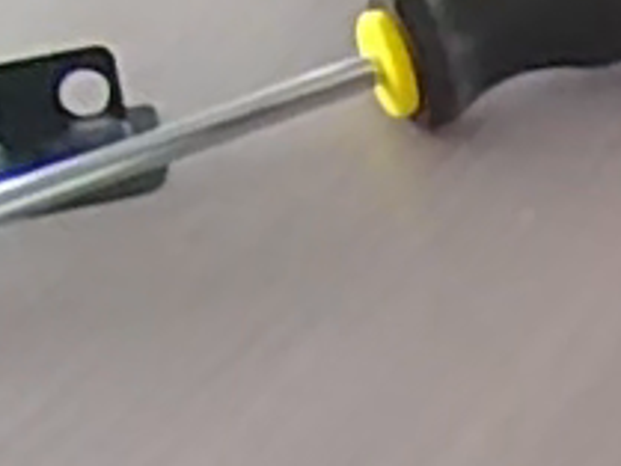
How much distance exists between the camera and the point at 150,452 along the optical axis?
0.782 feet

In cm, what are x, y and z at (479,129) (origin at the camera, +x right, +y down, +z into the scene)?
(2.7, -1.7, 28.5)

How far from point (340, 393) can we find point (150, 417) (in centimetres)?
2.6

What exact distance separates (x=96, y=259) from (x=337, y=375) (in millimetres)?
45

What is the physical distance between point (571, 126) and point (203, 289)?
67mm

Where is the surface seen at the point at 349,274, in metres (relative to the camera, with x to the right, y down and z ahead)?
(0.006, 0.006, 0.265)

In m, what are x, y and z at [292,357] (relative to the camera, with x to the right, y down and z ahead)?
(-0.003, 0.018, 0.252)

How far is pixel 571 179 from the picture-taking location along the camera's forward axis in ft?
0.905

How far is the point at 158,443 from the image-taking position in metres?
0.240

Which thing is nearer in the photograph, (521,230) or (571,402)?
(571,402)

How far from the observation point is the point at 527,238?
0.267 metres

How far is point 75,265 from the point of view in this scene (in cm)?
26.9

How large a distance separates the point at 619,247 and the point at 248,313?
56 millimetres

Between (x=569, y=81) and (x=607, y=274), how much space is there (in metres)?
0.044

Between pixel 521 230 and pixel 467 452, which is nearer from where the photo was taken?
pixel 467 452

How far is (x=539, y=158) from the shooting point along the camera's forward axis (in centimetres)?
28.0

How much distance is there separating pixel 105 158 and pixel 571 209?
0.073 meters

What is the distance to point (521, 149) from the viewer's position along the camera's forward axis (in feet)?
0.923

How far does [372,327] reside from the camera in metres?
0.255

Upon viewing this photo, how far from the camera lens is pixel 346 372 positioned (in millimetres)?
248
